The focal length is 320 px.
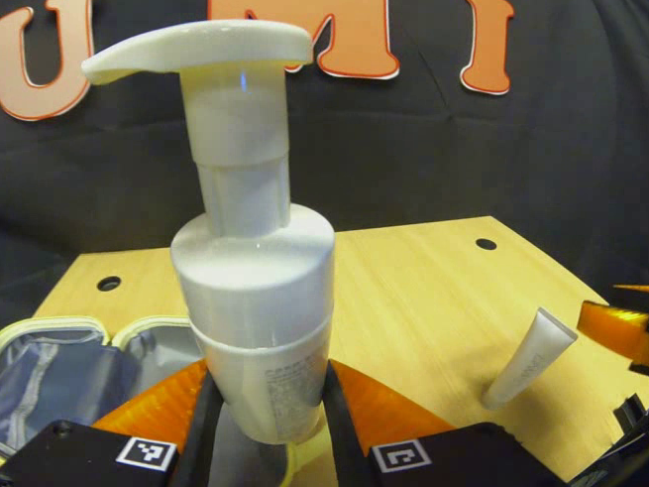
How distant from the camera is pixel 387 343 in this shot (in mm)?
475

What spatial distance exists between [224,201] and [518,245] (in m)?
0.87

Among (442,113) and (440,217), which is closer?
(442,113)

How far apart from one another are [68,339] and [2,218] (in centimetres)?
49.5

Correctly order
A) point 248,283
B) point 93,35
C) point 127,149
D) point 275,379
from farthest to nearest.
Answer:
1. point 127,149
2. point 93,35
3. point 275,379
4. point 248,283

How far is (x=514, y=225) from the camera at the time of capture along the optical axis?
85.5 cm

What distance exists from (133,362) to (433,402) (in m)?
0.42

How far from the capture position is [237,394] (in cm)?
10.6

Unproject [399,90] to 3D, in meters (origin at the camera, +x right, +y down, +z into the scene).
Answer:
(0.156, -0.326, 0.532)

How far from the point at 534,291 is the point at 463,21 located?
64.6cm

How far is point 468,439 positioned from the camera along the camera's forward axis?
0.07m

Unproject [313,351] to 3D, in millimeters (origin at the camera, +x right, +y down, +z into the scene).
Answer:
(-3, 40, 98)

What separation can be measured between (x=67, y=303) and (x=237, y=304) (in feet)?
2.20

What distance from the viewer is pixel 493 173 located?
71.6cm

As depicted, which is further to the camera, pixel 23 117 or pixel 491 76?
pixel 491 76

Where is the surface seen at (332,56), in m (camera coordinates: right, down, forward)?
(0.027, -0.357, 0.451)

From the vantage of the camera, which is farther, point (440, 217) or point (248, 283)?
point (440, 217)

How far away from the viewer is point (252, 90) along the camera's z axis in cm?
6.2

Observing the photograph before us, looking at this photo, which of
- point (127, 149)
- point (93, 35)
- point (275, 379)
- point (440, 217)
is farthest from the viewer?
point (440, 217)

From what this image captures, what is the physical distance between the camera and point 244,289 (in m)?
0.07

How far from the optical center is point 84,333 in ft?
1.19

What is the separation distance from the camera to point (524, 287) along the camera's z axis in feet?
1.94

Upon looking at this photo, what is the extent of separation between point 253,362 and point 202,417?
3.4cm
